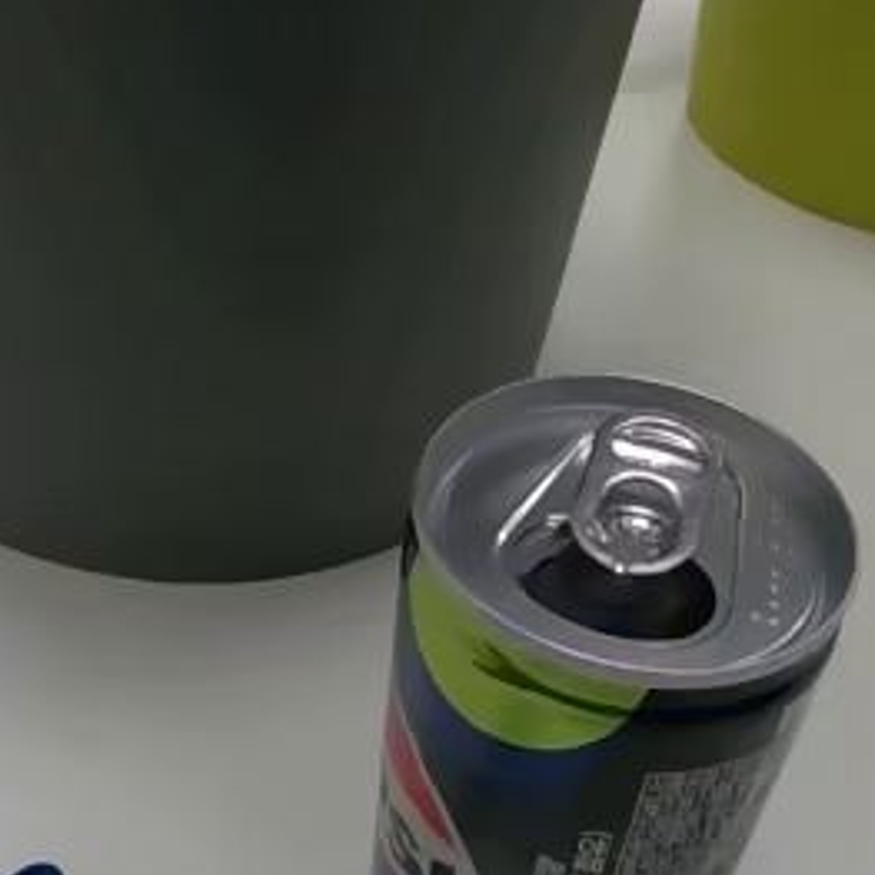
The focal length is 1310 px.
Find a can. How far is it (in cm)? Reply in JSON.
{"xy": [603, 657], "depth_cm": 13.6}
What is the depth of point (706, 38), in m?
0.457
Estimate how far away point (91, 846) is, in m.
0.224
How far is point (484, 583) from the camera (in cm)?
14.2
